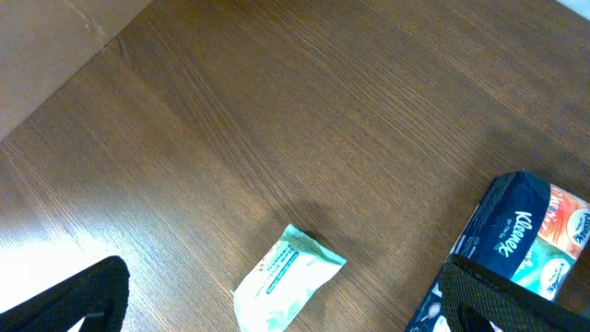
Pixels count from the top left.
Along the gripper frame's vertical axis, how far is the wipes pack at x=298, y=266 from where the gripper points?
14.0 centimetres down

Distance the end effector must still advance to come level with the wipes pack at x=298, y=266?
14.6 centimetres

